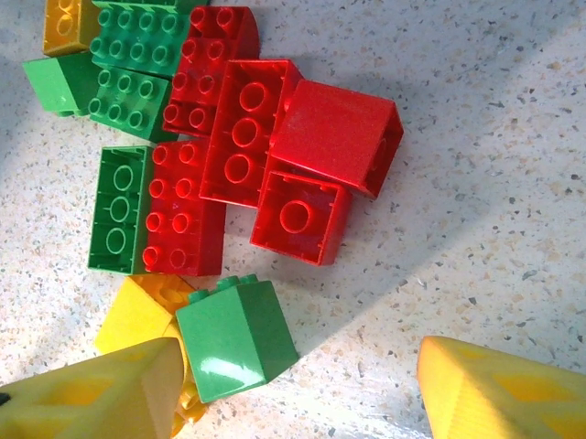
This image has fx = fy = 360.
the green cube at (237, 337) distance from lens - 0.136 m
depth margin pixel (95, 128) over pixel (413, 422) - 0.084 m
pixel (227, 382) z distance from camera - 0.136 m
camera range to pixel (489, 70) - 0.140 m
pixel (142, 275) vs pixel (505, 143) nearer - pixel (505, 143)
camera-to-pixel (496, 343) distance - 0.130 m
